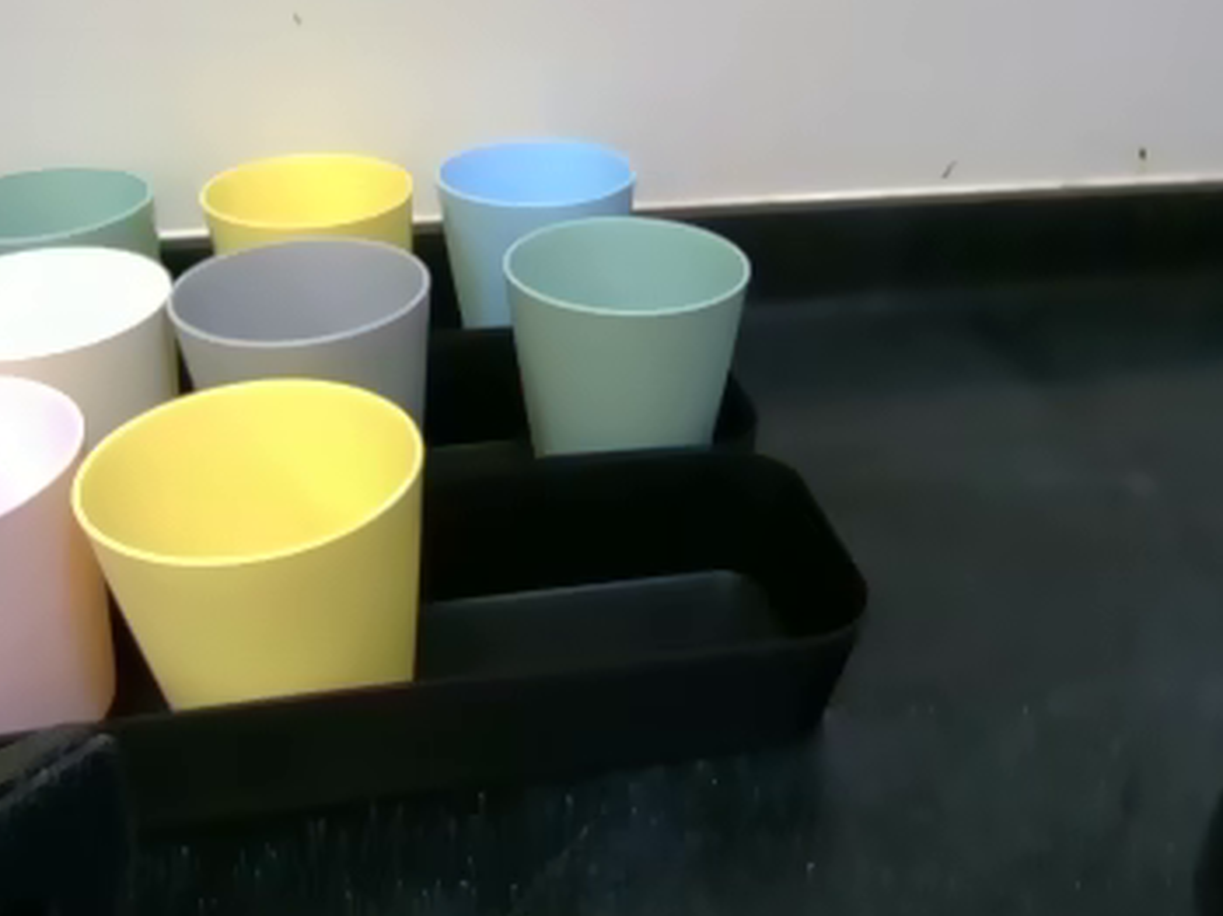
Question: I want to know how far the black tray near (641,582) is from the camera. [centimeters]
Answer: 35.6 cm

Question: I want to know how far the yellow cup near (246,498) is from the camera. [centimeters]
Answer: 29.5 cm

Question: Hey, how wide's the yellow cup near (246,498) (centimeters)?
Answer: 6.6 cm

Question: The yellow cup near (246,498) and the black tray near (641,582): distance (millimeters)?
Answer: 125 mm

